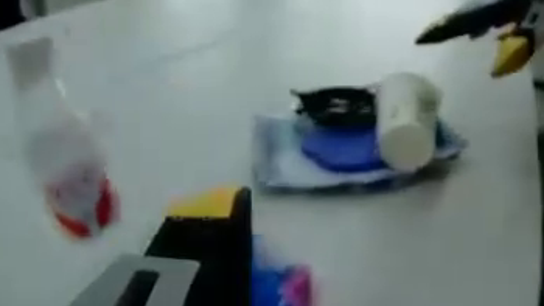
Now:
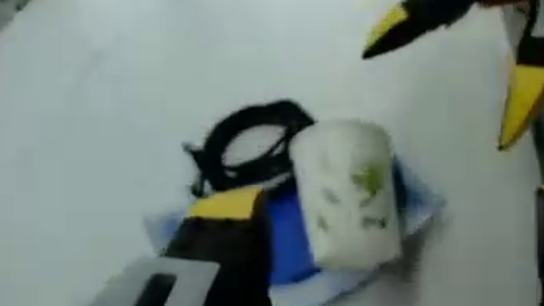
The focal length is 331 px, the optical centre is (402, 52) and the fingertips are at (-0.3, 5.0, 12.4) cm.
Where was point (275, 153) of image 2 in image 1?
[354, 112]
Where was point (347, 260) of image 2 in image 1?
[401, 139]
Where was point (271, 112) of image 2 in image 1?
[356, 92]
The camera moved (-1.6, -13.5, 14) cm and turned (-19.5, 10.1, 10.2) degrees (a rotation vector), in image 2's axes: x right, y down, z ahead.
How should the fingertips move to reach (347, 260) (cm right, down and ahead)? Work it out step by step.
In image 1: (401, 139)
Lens distortion: too large to triangulate
Depth ≈ 15.5 cm
Right of the camera ≈ -3.0 cm
Down from the camera ≈ 11.5 cm
Offset = (right, down, depth) - fingertips = (-3.0, 11.5, 15.5) - (-0.3, 5.0, 12.4) = (-2.7, 6.5, 3.1) cm
Is that point where the fingertips would close? no
